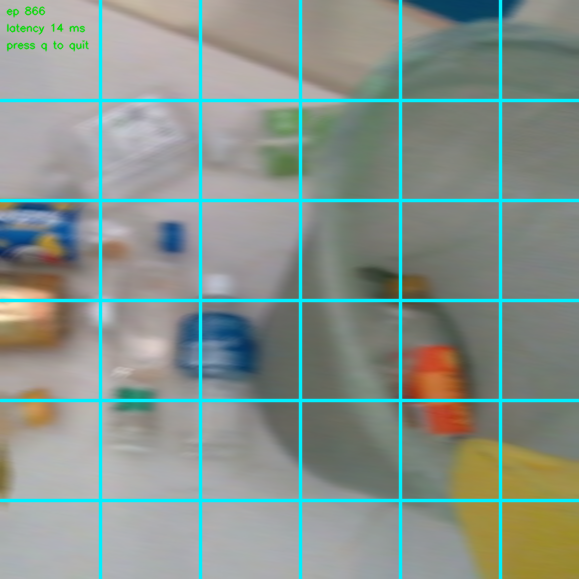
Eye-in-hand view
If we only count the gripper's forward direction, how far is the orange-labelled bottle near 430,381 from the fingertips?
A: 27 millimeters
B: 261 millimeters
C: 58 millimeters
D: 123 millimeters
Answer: B
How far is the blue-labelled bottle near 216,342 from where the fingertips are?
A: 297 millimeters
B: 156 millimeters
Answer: A
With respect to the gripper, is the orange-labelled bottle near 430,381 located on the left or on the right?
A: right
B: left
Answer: A
